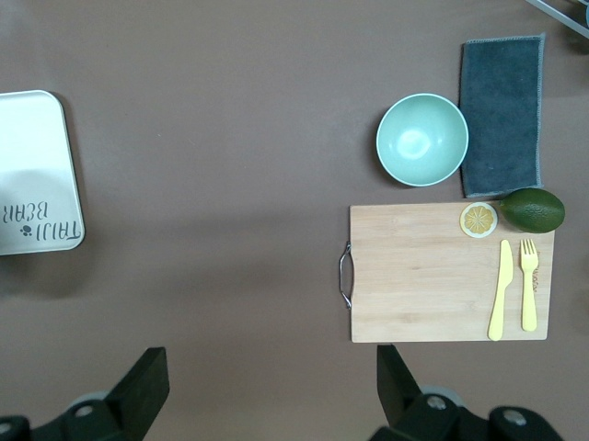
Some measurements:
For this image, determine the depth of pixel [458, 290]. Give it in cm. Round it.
59
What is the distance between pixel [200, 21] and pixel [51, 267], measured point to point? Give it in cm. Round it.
49
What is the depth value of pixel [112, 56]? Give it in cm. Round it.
56
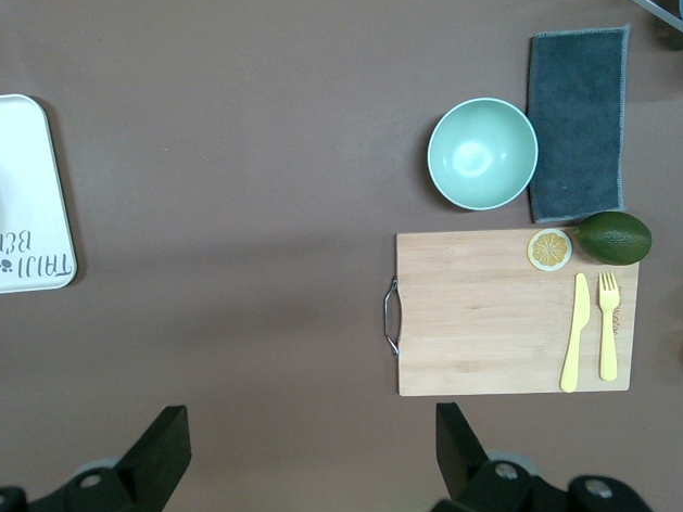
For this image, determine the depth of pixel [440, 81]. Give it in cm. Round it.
54
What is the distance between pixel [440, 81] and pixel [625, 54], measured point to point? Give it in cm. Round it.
24
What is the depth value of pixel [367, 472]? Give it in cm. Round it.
64
